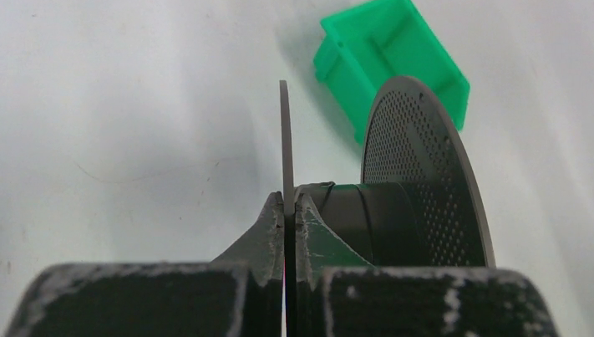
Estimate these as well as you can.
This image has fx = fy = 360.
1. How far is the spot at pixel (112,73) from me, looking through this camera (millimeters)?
It's 383 millimeters away.
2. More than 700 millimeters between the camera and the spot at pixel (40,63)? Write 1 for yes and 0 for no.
0
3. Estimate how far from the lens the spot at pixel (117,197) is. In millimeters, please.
Estimated at 353 millimeters.
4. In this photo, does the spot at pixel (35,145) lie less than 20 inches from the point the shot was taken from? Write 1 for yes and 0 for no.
1
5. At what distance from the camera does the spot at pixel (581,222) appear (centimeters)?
It's roughly 48.5 centimeters from the lens.
